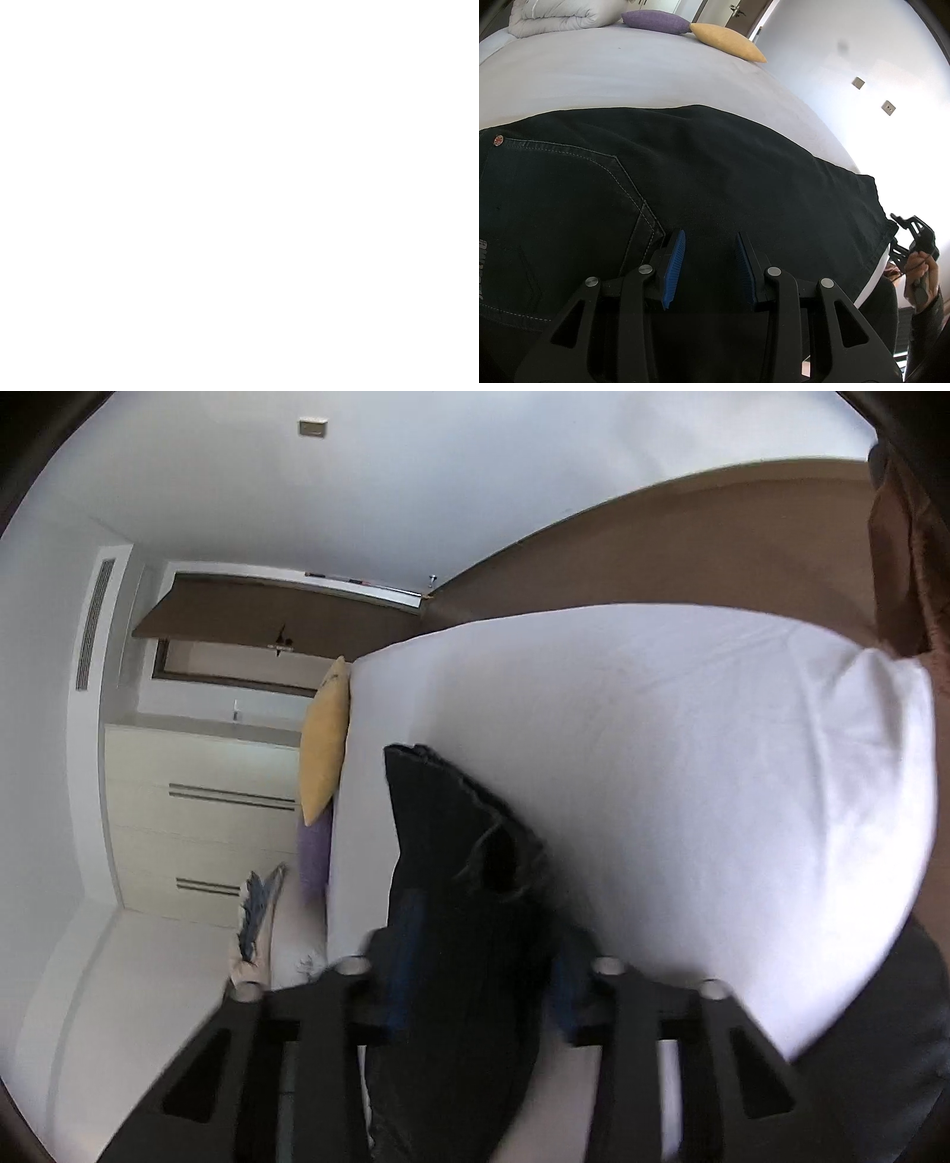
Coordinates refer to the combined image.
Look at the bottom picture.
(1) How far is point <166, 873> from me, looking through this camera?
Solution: 2.09 m
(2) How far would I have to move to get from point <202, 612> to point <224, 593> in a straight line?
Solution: 0.23 m
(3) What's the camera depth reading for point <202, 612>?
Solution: 1.91 m
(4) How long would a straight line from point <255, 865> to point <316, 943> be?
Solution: 1.78 m
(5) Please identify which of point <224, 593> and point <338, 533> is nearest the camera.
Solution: point <338, 533>
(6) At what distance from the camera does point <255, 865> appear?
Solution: 2.39 m
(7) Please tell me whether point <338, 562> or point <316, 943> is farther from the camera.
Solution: point <338, 562>
